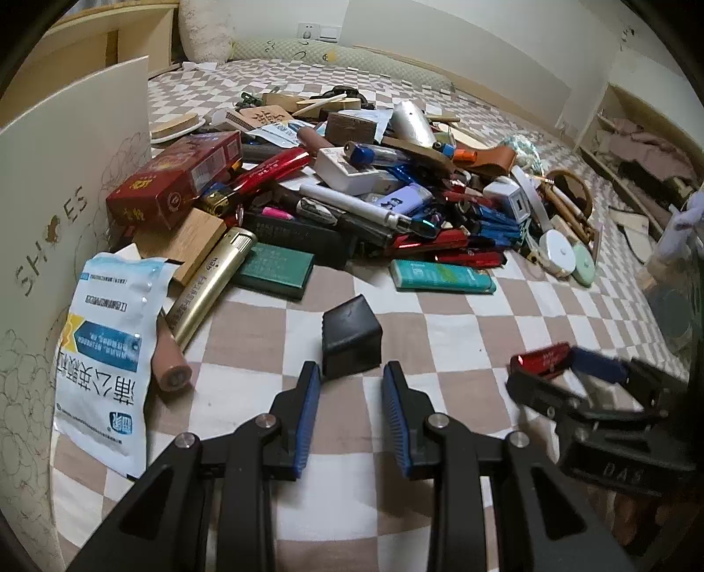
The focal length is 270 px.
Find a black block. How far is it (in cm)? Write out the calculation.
Location: (350, 337)
Edges: (351, 375), (352, 298)
Apparent span = sqrt((352 - 351)^2 + (375 - 298)^2) = 77 px
Actual span: about 3.6 cm
Distance = focal length * actual span / apparent span = 270 * 3.6 / 77 = 12.6 cm
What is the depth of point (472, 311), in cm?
16.7
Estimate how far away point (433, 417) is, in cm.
7.6
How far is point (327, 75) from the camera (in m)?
0.604
